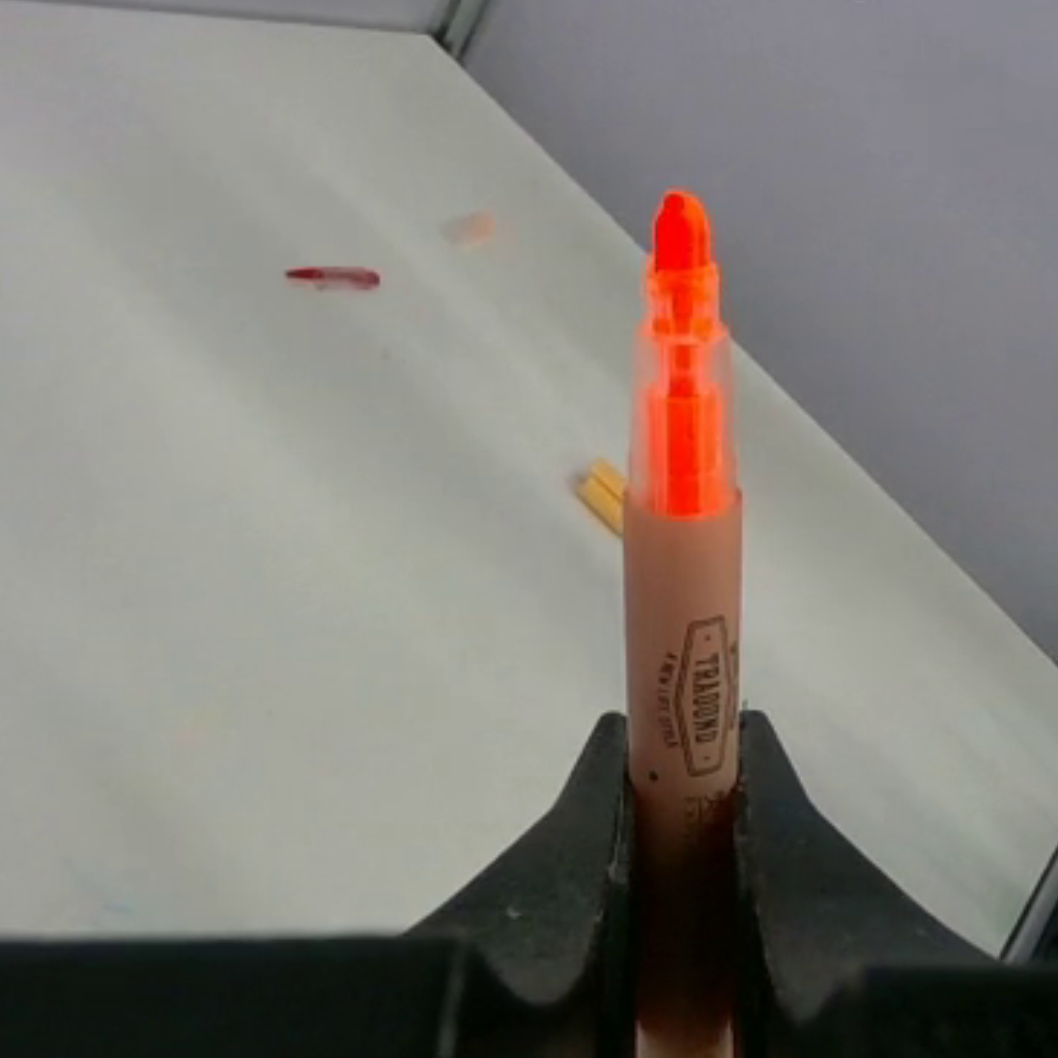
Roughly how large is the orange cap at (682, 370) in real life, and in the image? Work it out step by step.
True span ≈ 2.7 cm
Edge pixels: (682, 195), (682, 517)
Apparent span = 517 − 195 = 322 px
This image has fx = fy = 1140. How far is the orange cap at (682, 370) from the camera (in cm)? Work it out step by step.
Depth = focal length × true span / apparent span = 1140 × 2.7 / 322 = 9.6 cm
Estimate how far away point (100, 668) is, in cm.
38.4
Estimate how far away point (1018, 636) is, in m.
0.752
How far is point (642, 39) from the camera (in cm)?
82.8
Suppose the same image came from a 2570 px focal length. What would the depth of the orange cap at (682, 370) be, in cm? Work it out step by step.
Depth = focal length × true span / apparent span = 2570 × 2.7 / 322 = 21.5 cm
